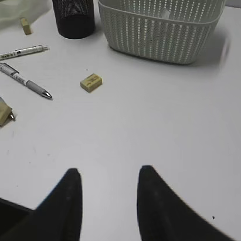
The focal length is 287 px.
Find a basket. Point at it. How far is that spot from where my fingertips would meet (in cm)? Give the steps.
Where the fingertips would meet: at (110, 190), depth ≈ 12.1 cm
Basket: at (159, 29), depth ≈ 45.5 cm
Ahead = object depth - fingertip depth = 45.5 - 12.1 = 33.4 cm
Right of the fingertips ≈ 7.4 cm
Down from the fingertips ≈ -18.5 cm
Distance = sqrt(ahead^2 + right^2 + down^2) = sqrt(33.4^2 + 7.4^2 + (-18.5)^2) = 38.9 cm
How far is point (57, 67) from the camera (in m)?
0.516
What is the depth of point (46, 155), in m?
0.399
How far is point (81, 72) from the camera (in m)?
0.504
